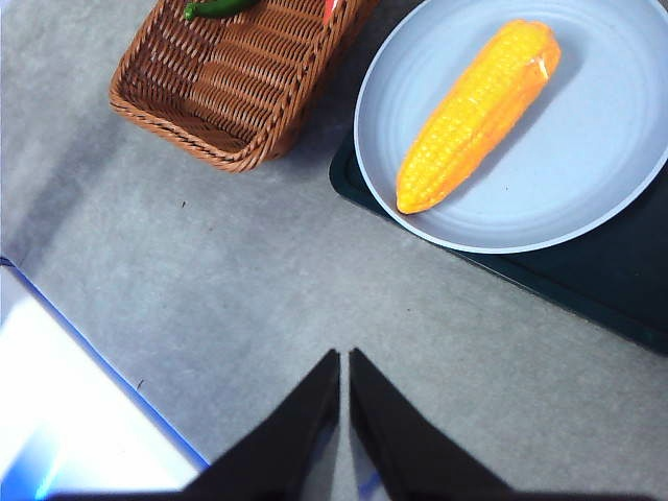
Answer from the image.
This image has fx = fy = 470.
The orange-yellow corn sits 27.9 centimetres from the camera.
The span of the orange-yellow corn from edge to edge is 4.3 centimetres.
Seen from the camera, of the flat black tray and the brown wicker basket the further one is the brown wicker basket.
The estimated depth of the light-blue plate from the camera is 28.7 centimetres.
